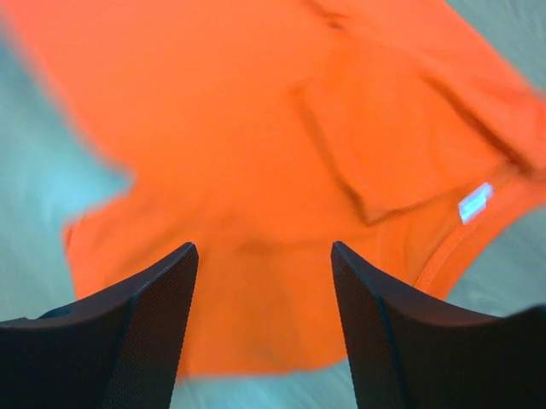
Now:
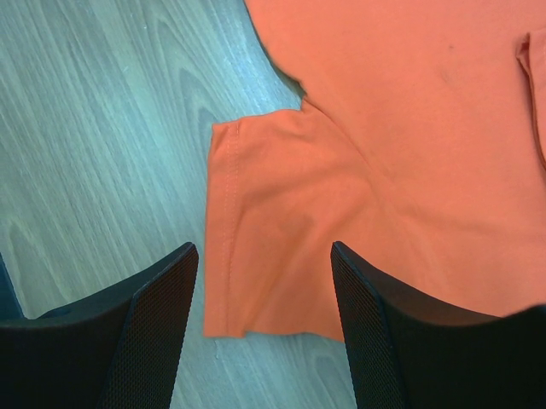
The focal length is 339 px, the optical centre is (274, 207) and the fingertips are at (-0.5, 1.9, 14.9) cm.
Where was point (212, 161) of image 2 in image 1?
[69, 260]
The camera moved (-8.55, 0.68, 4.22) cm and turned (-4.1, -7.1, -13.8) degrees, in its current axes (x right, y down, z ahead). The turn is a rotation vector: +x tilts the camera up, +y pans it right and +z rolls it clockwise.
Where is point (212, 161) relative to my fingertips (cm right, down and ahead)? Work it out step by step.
Match in image 1: (69, 260)
Lens distortion: small
Without the rotation = (69, 260) rotated by (4.1, 7.1, 13.8) degrees = (120, 191)
Shift in x = 120 - 212 = -92 px
Pixels from centre = 120 - 274 = -154 px
Depth = (focal length * move right - pixels from centre * move ahead) / shift = (339 * (-8.55) - (-154) * 4.22) / (-92) = (-2898.45 - (-649.88)) / (-92) = -2248.57 / (-92) = 24.4 cm
Right of the camera = (x - centre x) * depth / focal length = (212 - 274) * 24.4 / 339 = -4.5 cm
Down from the camera = (y - centre y) * depth / focal length = (161 - 207) * 24.4 / 339 = -3.3 cm
Offset = (right, down, depth) - fingertips = (-4.5, -3.3, 24.4) - (-0.5, 1.9, 14.9) = (-4.0, -5.2, 9.5) cm
Between the fingers? no
